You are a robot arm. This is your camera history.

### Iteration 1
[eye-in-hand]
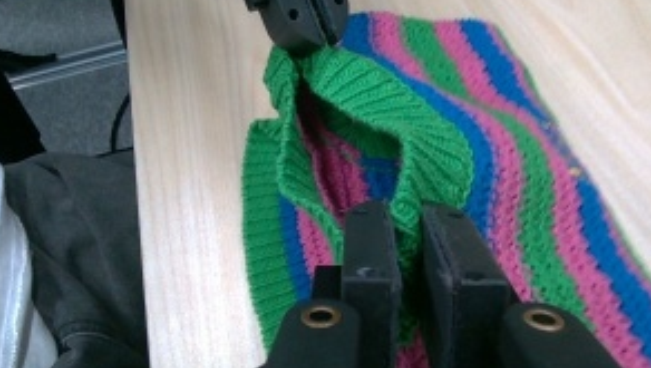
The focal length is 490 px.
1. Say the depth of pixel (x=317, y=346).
about 6.1 cm
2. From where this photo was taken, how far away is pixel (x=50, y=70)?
about 128.1 cm
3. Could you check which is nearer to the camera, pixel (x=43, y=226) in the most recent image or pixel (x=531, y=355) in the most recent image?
pixel (x=531, y=355) in the most recent image
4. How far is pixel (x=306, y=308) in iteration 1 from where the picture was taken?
about 6.9 cm

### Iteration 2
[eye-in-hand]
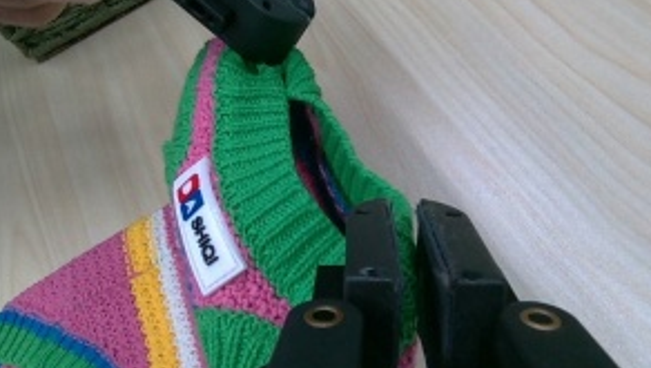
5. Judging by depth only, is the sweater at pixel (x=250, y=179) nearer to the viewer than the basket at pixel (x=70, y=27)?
yes
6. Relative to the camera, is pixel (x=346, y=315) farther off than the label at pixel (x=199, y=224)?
no
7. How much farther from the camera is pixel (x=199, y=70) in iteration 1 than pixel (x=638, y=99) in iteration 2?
6.2 cm
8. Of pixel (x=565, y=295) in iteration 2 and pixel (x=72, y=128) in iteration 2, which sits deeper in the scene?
pixel (x=72, y=128) in iteration 2
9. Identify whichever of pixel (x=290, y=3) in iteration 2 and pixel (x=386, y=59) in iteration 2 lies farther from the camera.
pixel (x=386, y=59) in iteration 2
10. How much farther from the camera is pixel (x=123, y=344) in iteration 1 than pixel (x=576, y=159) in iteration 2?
10.4 cm
